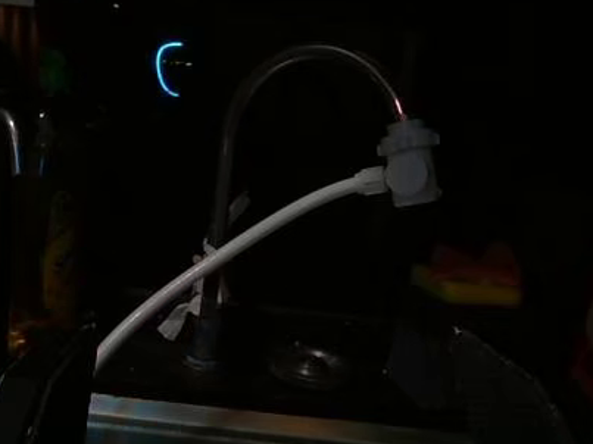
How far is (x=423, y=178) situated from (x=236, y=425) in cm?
25.1

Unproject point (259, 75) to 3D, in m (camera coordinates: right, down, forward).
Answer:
(-0.030, -0.115, 0.473)

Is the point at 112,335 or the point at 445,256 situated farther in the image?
the point at 445,256

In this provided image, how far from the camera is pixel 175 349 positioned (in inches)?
21.70

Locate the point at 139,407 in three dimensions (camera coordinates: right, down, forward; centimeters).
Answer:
(-13.2, 15.6, 48.0)

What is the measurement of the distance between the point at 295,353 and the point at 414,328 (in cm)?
11.3

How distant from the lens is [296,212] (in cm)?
41.3

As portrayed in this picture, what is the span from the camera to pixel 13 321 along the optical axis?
1.605 ft

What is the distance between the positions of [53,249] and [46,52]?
16.8 cm

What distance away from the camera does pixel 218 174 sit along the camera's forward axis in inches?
19.92

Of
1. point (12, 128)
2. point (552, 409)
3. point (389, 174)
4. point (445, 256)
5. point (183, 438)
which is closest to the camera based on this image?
point (552, 409)

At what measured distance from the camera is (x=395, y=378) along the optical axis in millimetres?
563

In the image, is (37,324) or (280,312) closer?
(37,324)

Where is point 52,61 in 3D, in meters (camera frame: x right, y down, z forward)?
(-0.206, -0.136, 0.487)

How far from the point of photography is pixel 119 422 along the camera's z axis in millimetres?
468

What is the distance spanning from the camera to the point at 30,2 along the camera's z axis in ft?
1.69

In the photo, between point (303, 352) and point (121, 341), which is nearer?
point (121, 341)

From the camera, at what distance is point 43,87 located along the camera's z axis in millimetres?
482

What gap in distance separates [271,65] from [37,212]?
225 mm

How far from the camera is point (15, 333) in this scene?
493 mm

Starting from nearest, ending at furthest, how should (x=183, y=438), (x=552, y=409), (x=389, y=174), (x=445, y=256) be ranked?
(x=552, y=409) → (x=389, y=174) → (x=183, y=438) → (x=445, y=256)

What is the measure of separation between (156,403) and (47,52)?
31.3 centimetres

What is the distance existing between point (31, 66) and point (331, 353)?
1.239 ft
